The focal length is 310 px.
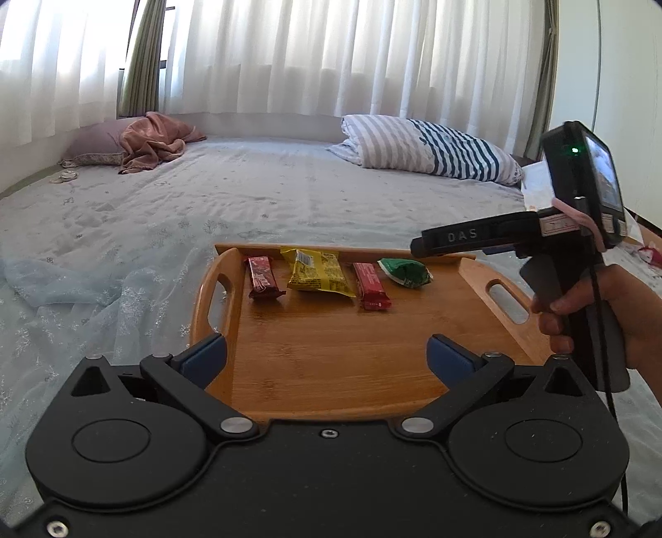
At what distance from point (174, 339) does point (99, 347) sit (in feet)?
0.228

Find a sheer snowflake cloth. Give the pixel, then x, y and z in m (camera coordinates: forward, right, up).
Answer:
(82,298), at (0.255, -0.269, -0.041)

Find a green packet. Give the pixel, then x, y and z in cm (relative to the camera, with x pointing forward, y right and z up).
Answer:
[405, 271], at (36.1, 9.0, -1.3)

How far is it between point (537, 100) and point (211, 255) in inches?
81.52

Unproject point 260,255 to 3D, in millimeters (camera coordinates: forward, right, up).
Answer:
(380, -87, 7)

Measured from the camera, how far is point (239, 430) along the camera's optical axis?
5.8 cm

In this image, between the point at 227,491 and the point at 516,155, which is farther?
the point at 516,155

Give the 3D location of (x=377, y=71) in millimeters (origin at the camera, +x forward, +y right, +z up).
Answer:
(1365, 247, 975)

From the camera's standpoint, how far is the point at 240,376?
8.82 inches

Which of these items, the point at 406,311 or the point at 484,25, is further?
the point at 484,25

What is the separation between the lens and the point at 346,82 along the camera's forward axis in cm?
138.5

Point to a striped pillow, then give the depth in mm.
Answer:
(430, 149), 1162 mm

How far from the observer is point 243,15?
1154mm

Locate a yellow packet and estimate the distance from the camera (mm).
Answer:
[317,274], 339 mm

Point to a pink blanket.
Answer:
(153, 142)

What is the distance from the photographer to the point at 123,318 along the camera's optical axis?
0.748 feet

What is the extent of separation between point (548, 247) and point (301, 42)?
1.583 meters

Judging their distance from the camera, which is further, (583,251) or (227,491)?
(583,251)

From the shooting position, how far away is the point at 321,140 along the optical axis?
1540 mm

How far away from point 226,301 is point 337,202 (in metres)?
0.426

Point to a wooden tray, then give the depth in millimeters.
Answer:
(331, 365), 249 millimeters

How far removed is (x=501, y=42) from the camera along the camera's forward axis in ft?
4.146

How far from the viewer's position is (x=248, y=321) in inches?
11.14
